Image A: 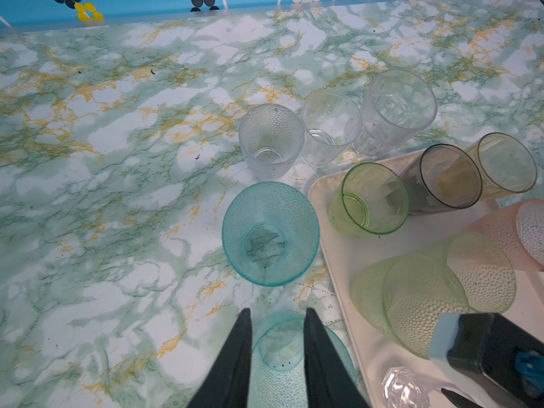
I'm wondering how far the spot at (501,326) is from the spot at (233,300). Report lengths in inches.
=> The straight-line distance between the spot at (233,300) and the spot at (501,326) is 9.2 inches.
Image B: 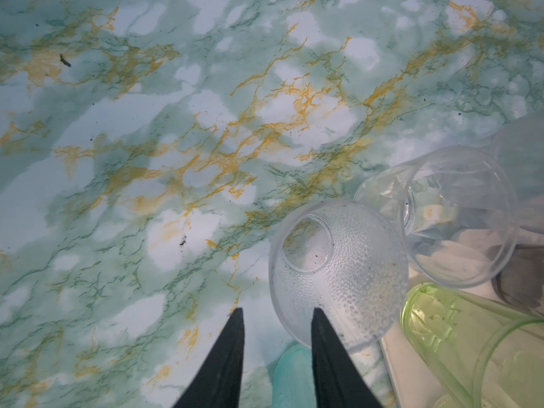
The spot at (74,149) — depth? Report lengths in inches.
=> Seen from the camera, the spot at (74,149) lies at a depth of 6.9 inches.
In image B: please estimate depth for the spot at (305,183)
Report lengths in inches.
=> The distance between the lens and the spot at (305,183) is 7.6 inches.
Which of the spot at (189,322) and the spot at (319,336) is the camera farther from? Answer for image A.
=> Of the pair the spot at (189,322) and the spot at (319,336), the one farther out is the spot at (189,322).
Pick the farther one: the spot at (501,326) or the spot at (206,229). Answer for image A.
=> Between the spot at (501,326) and the spot at (206,229), the greater distance from the camera belongs to the spot at (206,229).
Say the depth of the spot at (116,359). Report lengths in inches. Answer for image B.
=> The spot at (116,359) is at a depth of 7.3 inches.
